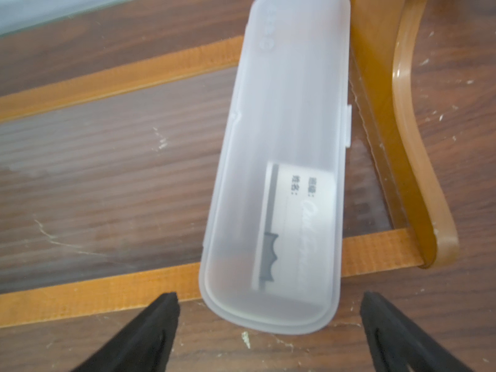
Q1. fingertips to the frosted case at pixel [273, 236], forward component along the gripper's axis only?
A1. 3.0 centimetres

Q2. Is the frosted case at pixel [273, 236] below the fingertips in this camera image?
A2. no

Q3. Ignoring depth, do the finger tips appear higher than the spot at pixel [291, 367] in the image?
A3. yes

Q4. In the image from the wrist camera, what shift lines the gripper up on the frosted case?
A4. 0.7 centimetres to the right / 1.2 centimetres up

